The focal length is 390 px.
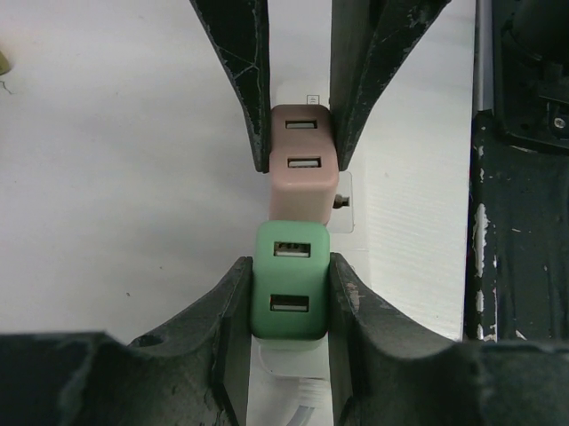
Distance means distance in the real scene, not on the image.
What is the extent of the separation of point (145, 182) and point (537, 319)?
23.1 cm

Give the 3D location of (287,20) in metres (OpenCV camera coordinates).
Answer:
(0.003, -0.150, 0.299)

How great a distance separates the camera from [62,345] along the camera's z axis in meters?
0.035

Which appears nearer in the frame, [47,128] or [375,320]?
[375,320]

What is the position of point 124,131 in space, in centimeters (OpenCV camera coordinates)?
(-10.1, -5.1, 24.4)

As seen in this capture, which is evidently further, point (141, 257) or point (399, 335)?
point (141, 257)

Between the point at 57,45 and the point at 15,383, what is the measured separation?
0.309m

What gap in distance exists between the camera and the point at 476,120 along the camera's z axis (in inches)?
10.31

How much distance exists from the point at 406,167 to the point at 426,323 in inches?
3.82

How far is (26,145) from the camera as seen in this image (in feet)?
0.776

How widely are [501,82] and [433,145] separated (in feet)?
0.247

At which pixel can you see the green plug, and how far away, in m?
(290,280), 0.124 m

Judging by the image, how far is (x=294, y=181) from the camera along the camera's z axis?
0.445ft

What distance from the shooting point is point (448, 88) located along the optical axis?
0.896 ft

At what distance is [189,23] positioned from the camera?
0.292 m

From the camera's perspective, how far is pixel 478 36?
30.0cm

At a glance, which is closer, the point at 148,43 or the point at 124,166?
the point at 124,166

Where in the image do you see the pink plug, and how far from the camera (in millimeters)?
[300,173], 137 millimeters

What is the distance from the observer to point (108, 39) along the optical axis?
281mm
